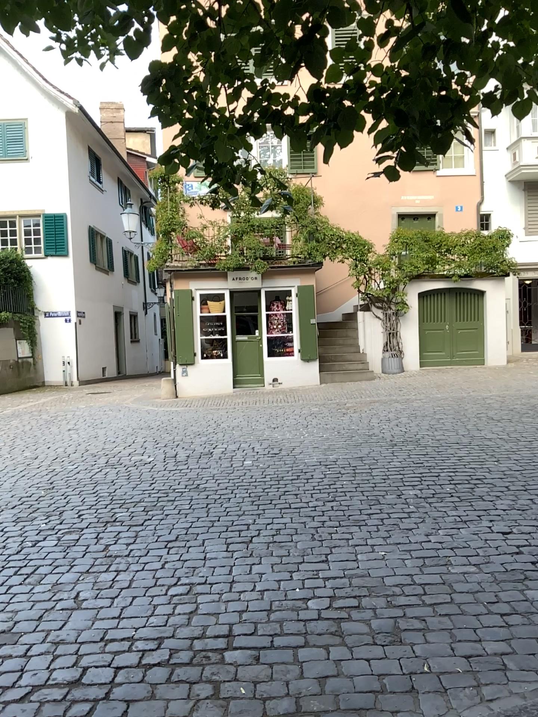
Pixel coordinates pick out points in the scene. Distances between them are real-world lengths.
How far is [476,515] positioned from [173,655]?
101 inches

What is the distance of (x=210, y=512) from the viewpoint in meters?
4.93

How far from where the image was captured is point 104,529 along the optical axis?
468cm

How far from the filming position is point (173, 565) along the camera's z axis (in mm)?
3904

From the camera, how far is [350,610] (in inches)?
126

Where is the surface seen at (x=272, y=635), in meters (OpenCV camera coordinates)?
(0.01, 1.40, 3.00)

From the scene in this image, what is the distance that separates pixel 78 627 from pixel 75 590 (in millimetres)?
475

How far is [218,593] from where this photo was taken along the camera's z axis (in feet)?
11.4

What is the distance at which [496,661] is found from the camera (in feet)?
8.75

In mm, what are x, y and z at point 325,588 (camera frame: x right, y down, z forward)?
(321, 1355, 3490)

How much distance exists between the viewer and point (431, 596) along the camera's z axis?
3.31 metres

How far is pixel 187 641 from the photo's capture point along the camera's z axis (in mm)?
2969

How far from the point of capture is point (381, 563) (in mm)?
3785

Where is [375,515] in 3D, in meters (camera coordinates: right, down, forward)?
(0.81, 1.23, 4.60)
